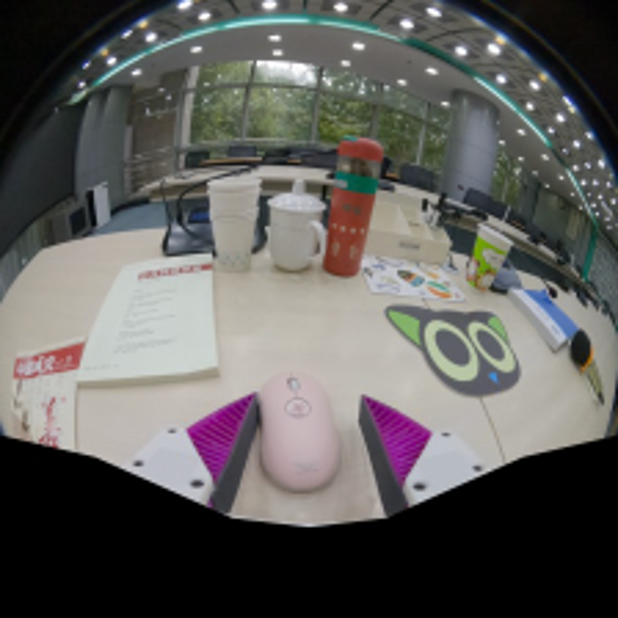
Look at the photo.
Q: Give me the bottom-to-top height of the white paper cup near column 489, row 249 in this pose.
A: It stands 12.7 centimetres high.
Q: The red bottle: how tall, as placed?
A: Its top is 21.0 centimetres up.
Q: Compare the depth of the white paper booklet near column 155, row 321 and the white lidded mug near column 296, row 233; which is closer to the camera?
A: The white paper booklet is nearer.
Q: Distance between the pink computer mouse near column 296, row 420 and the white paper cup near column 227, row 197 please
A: Around 28.0 centimetres.
